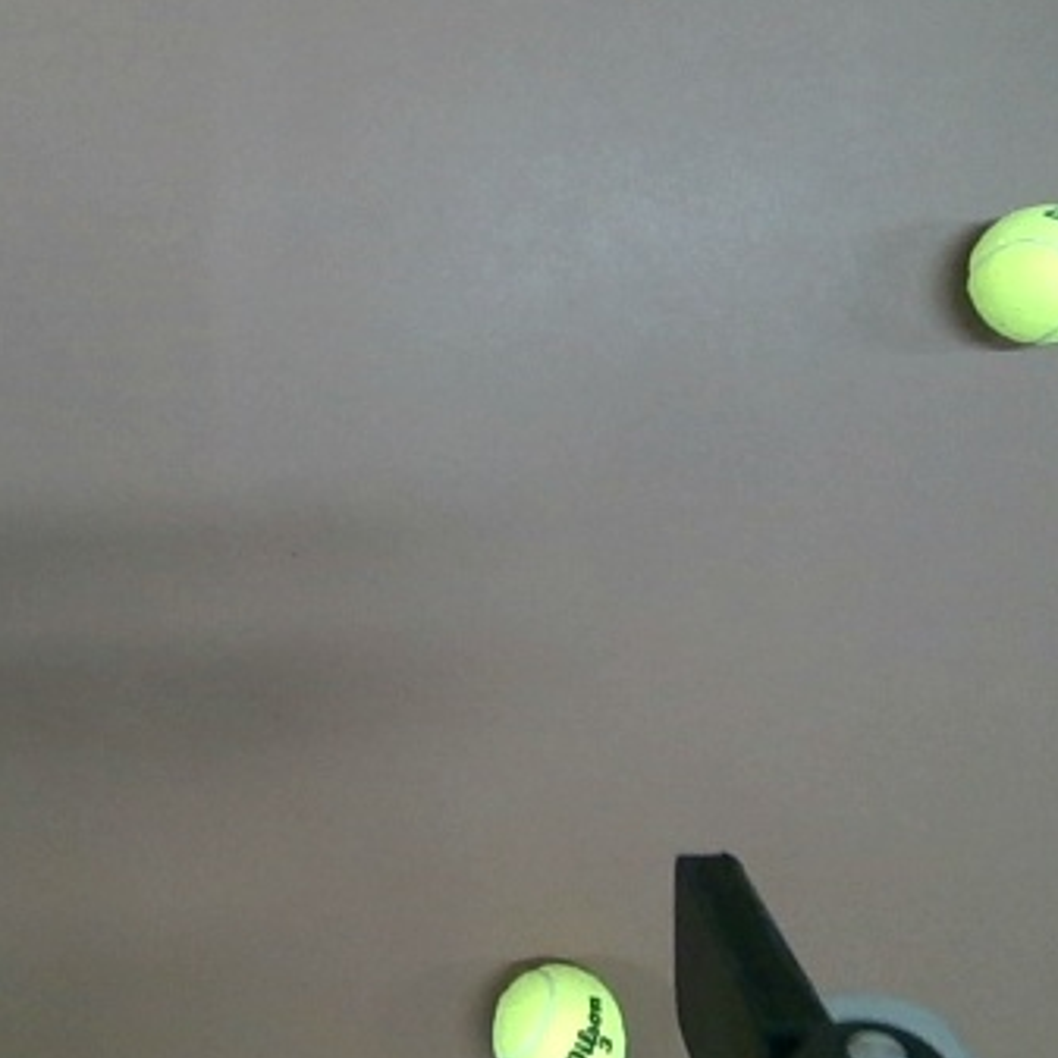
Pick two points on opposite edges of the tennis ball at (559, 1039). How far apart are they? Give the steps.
Actual span ≈ 6.5 cm
Edge pixels: (494, 1039), (623, 1039)
Apparent span = 623 - 494 = 129 px
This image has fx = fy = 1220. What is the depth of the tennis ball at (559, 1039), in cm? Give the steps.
Distance = focal length · actual span / apparent span = 1220 · 6.5 / 129 = 61.5 cm
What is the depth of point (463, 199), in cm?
62.4
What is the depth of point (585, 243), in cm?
62.4
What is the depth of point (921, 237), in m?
0.617
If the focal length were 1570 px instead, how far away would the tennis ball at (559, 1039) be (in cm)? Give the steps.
Distance = focal length · actual span / apparent span = 1570 · 6.5 / 129 = 79.1 cm
